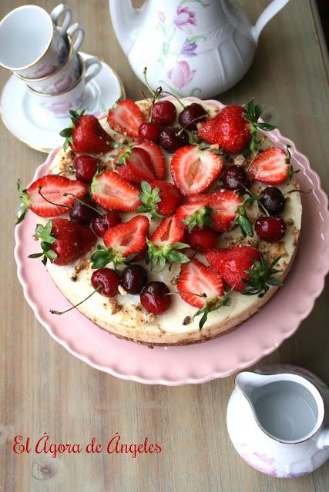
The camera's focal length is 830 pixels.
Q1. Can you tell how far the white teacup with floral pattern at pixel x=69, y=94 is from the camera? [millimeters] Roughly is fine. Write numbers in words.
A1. Seven hundred two millimetres.

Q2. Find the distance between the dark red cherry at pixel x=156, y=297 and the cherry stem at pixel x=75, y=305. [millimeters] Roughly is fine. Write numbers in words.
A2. Sixty-two millimetres.

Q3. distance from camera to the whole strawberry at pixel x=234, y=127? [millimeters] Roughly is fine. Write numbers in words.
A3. Five hundred eighty-seven millimetres.

